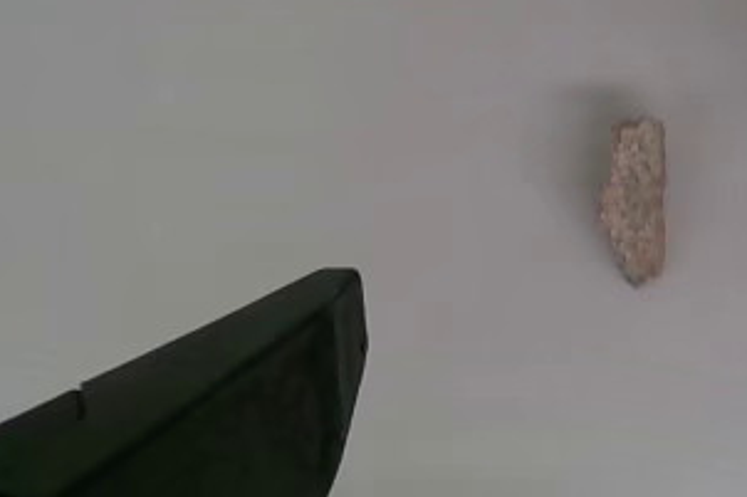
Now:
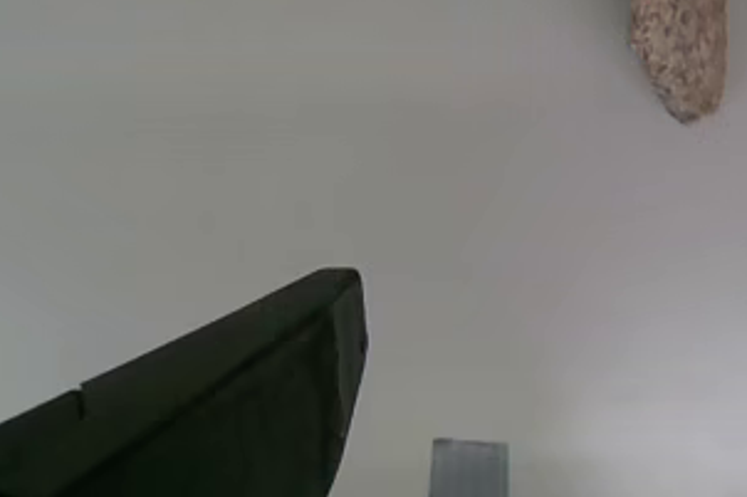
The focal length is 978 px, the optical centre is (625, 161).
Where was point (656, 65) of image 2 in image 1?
[615, 238]
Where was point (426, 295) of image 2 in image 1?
[446, 422]
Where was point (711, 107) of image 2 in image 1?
[655, 273]
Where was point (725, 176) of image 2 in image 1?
[667, 330]
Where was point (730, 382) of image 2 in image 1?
[677, 492]
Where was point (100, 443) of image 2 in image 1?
on the gripper
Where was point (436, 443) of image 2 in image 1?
out of view
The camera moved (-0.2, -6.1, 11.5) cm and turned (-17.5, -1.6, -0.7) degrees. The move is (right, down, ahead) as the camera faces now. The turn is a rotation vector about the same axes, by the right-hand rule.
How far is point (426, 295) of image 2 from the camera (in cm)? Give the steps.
In image 1: (446, 422)
Lens distortion: small
Without the rotation = (446, 422) rotated by (17.5, 1.6, 0.7) degrees = (478, 115)
Shift in y = 115 - 295 = -180 px
Pixels from centre = 115 - 161 = -46 px
Depth = (focal length * move down - pixels from centre * move ahead) / shift = (978 * (-6.1) - (-46) * 11.5) / (-180) = (-5965.8 - (-529)) / (-180) = -5436.8 / (-180) = 30.2 cm
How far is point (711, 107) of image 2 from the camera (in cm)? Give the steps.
In image 1: (655, 273)
Lens distortion: small
Without the rotation = (655, 273) rotated by (17.5, 1.6, 0.7) degrees = (684, -28)
Shift in y = -28 - 107 = -135 px
Pixels from centre = -28 - 161 = -189 px
Depth = (focal length * move down - pixels from centre * move ahead) / shift = (978 * (-6.1) - (-189) * 11.5) / (-135) = (-5965.8 - (-2173.5)) / (-135) = -3792.3 / (-135) = 28.1 cm
